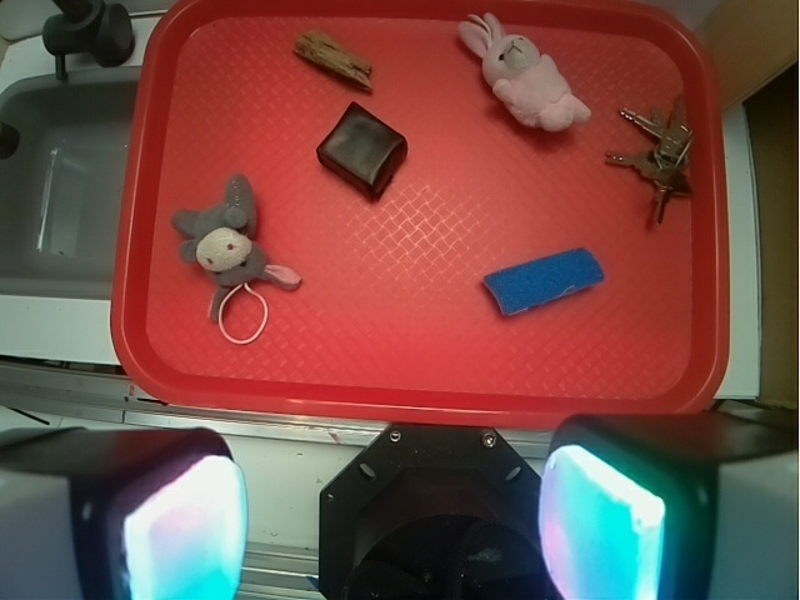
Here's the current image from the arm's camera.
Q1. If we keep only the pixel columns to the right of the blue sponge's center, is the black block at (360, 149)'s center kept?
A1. No

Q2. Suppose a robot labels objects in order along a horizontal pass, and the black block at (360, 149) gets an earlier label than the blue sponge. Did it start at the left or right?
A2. Left

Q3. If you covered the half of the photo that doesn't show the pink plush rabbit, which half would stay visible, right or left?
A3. Right

